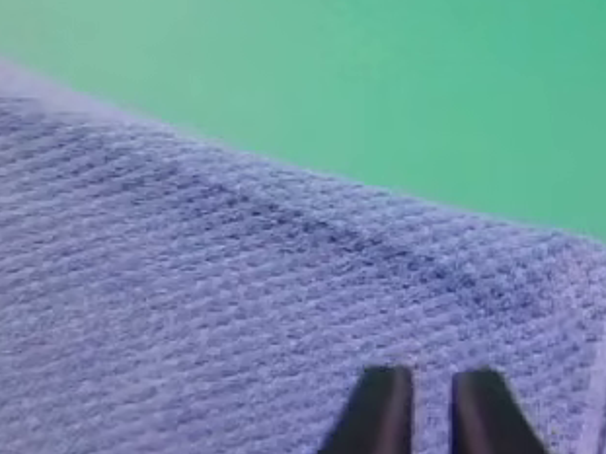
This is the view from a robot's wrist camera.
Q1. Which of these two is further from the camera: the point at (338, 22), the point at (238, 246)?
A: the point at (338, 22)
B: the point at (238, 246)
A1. A

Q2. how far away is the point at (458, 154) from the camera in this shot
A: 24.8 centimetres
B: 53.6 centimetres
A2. B

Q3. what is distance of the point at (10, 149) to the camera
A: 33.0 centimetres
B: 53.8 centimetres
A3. B

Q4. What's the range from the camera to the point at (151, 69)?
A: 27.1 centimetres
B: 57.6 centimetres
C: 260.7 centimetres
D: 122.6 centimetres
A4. B

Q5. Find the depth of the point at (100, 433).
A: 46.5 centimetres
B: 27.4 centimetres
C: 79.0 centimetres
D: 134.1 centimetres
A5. A

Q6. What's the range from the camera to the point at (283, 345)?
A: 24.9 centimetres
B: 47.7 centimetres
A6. B

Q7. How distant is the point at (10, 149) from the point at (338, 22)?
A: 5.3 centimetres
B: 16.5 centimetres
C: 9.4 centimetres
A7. B

